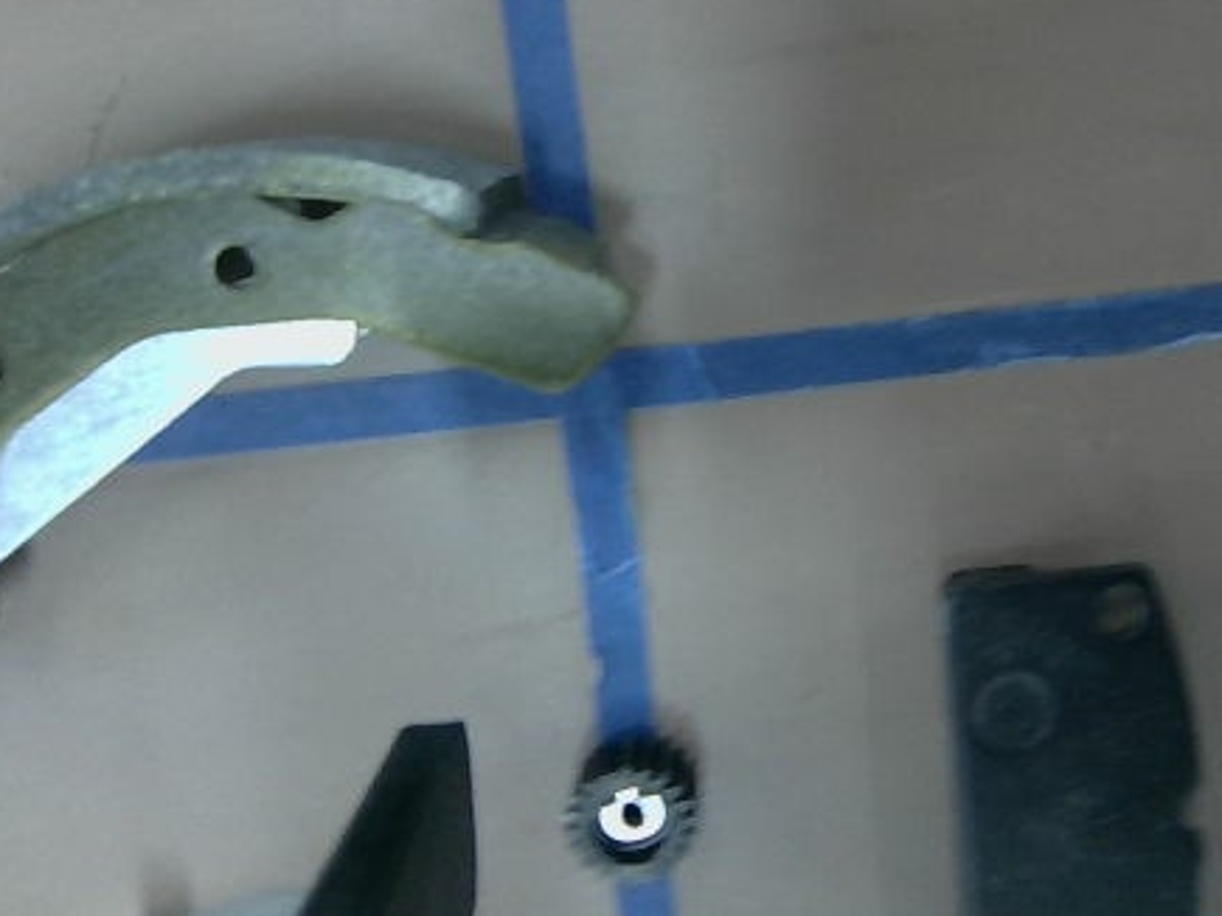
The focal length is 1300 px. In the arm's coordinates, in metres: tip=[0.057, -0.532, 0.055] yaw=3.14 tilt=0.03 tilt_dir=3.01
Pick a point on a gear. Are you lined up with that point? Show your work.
Gear: at (633, 807)
Going straight down, the gripper lands at: (825, 578)
Error right in the image ≈ -0.033 m
Error up in the image ≈ -0.036 m
Image right, in the arm's axes = (cos(yaw), sin(yaw)) = (cos(3.14), sin(3.14)) = (-1.000, 0.002)
Image up, in the arm's axes = (-sin(yaw), cos(yaw)) = (-0.002, -1.000)
Move = error right × image right + error up × image up = -0.033 × (-1.000, 0.002) + (-0.036) × (-0.002, -1.000) = (0.033, 0.036) m
Goal = tip + move = (0.057, -0.532) + (0.033, 0.036) = (0.090, -0.496) m
Distance to move = √(0.033² + 0.036²) = 0.049 m
Lined up (within 0.02 m)? 0.049 ≥ 0.02, so no
